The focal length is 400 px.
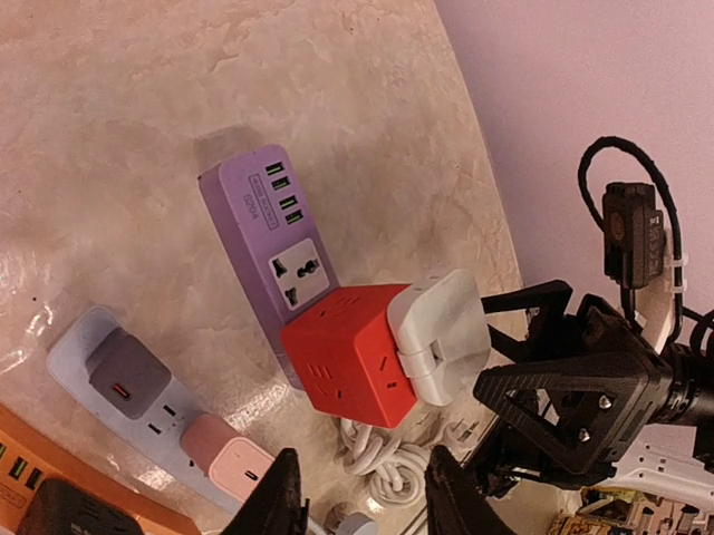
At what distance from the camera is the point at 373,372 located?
0.605 feet

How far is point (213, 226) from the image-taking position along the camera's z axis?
228 millimetres

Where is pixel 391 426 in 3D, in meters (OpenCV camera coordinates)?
(0.017, 0.081, 0.192)

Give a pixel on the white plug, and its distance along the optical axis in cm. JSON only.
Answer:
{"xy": [441, 336], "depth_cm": 19.4}

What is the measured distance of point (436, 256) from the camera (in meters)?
0.38

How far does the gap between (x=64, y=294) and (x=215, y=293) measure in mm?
91

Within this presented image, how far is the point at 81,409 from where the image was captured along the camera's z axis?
0.17m

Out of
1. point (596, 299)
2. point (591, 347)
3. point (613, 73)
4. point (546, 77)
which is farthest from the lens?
point (546, 77)

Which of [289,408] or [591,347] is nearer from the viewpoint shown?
[591,347]

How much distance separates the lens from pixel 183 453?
0.18 metres

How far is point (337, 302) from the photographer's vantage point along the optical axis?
22.5cm

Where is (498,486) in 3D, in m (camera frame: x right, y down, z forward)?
(0.184, 0.288, 0.443)

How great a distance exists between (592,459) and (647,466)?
0.26m

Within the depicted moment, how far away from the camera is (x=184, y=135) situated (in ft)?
0.70

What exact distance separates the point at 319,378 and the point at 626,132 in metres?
0.46

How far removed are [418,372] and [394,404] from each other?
0.071ft

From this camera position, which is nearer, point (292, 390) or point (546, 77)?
point (292, 390)

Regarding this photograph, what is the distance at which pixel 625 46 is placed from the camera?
1.135 feet
